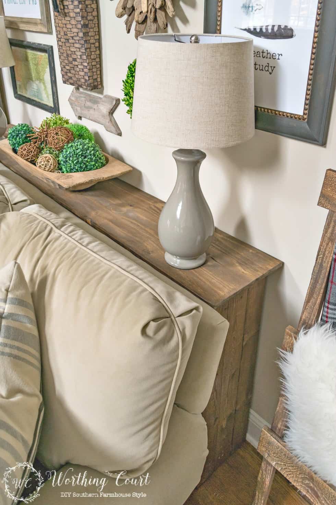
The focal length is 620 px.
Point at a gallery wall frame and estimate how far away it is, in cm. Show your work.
Pixel: (35, 77)
Edge pixels: (23, 40), (47, 111)
Apparent size = √((47 - 23)² + (111 - 40)²) = 75 px
Actual size ≈ 31.1 cm
Depth = focal length · actual size / apparent size = 620 · 31.1 / 75 = 257.1 cm
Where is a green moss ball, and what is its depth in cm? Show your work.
Pixel: (81, 156)
Edge pixels: (59, 159), (103, 154)
Apparent size = √((103 - 59)² + (159 - 154)²) = 44 px
Actual size ≈ 15.0 cm
Depth = focal length · actual size / apparent size = 620 · 15.0 / 44 = 211.4 cm
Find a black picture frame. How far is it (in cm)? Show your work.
Pixel: (51, 69)
Edge pixels: (29, 42), (46, 111)
Apparent size = √((46 - 29)² + (111 - 42)²) = 71 px
Actual size ≈ 28.5 cm
Depth = focal length · actual size / apparent size = 620 · 28.5 / 71 = 248.9 cm
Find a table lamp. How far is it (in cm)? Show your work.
Pixel: (192, 122)
Edge pixels: (184, 268), (198, 36)
Apparent size = √((198 - 184)² + (268 - 36)²) = 232 px
Actual size ≈ 56.2 cm
Depth = focal length · actual size / apparent size = 620 · 56.2 / 232 = 150.2 cm
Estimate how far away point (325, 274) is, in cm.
149.5
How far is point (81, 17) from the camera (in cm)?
202.3
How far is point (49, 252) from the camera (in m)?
1.56
